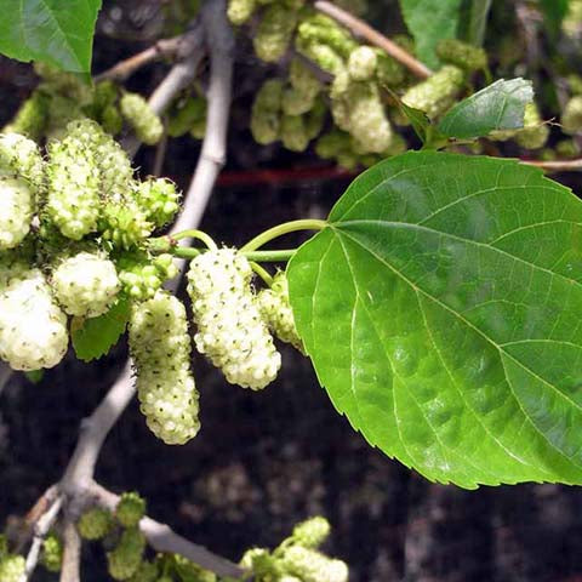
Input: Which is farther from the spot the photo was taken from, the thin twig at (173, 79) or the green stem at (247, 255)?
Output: thin twig
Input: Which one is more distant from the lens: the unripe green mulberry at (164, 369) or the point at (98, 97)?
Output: point at (98, 97)
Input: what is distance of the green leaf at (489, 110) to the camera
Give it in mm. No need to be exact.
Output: 219
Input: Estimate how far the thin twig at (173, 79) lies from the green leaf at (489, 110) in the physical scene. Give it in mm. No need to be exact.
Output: 115
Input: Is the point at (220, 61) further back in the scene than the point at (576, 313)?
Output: yes
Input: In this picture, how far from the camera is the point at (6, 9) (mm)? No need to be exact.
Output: 215
